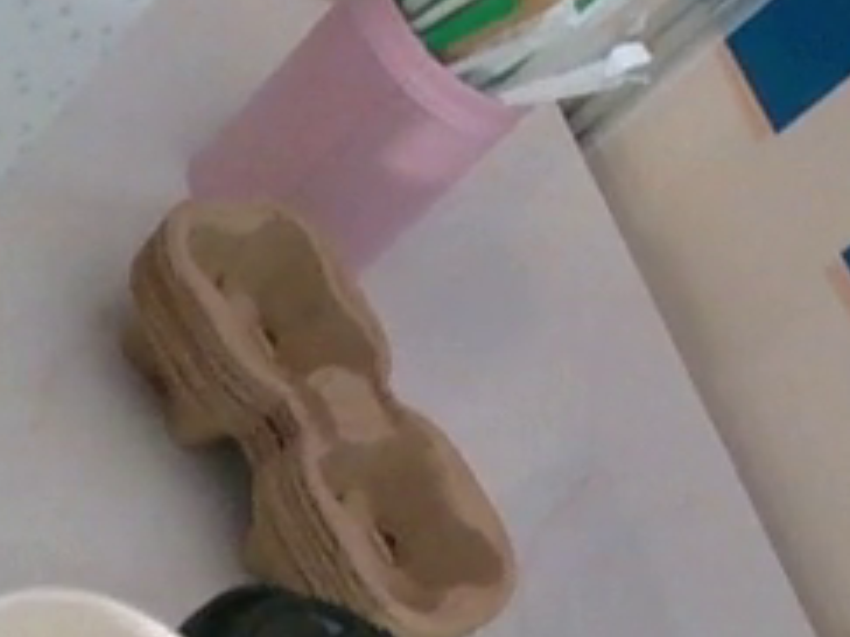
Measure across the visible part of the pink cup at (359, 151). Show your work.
True span ~ 9.8 cm
Edge pixels: (278, 70), (422, 214)
Span in the image = sqrt((422 - 278)**2 + (214 - 70)**2) = 204 px
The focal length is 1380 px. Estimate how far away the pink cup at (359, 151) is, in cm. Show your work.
Depth = focal length * true span / span in the image = 1380 * 9.8 / 204 = 66.3 cm
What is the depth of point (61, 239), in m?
0.62
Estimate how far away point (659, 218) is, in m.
1.10
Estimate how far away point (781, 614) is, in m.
0.91
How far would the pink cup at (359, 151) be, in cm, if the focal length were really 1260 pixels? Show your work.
Depth = focal length * true span / span in the image = 1260 * 9.8 / 204 = 60.5 cm
